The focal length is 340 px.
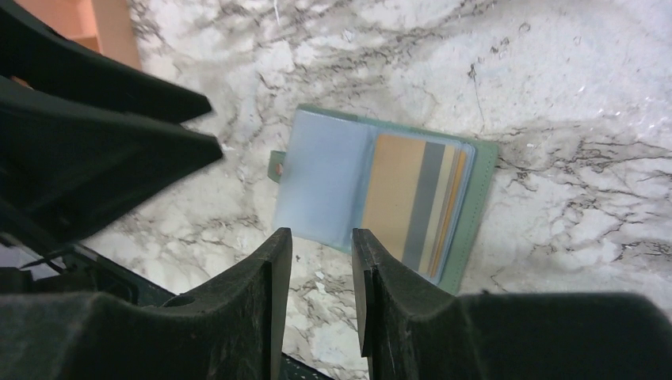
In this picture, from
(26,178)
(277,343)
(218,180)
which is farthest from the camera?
(218,180)

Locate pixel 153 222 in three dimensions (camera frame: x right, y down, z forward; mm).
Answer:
(-221, 36, 408)

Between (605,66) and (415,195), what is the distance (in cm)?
12.4

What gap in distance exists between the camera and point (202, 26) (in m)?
0.35

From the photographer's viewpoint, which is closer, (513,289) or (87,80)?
(87,80)

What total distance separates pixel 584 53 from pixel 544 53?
0.063 feet

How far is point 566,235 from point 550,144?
0.174ft

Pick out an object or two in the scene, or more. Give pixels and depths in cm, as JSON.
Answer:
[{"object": "card holder", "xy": [325, 178], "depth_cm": 26.8}, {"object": "stacked credit cards", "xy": [400, 198], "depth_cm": 23.3}]

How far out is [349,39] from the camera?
260 mm

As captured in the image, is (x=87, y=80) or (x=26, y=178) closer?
(x=26, y=178)

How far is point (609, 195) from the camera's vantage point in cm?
18.4

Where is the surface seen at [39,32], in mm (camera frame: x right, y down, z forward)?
(-140, -75, 159)

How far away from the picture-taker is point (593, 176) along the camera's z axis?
0.19 metres

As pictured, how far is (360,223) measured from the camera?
250mm

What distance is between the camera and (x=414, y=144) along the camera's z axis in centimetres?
22.4

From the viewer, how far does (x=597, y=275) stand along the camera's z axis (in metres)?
0.19

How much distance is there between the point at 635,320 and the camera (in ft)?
0.11

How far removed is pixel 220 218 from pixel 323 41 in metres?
0.20
